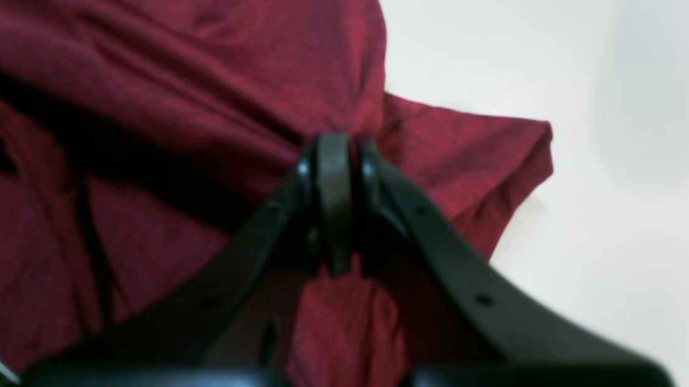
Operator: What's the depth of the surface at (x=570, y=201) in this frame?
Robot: 7.1 inches
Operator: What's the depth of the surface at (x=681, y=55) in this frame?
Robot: 8.0 inches
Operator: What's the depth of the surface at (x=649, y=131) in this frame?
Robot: 7.6 inches
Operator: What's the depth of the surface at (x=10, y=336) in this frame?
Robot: 5.3 inches
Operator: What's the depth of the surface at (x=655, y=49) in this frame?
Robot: 8.0 inches
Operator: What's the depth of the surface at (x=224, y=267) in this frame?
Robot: 2.6 inches
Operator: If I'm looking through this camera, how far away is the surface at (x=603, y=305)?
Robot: 6.9 inches
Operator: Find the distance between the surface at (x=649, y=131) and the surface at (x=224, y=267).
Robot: 9.6 inches
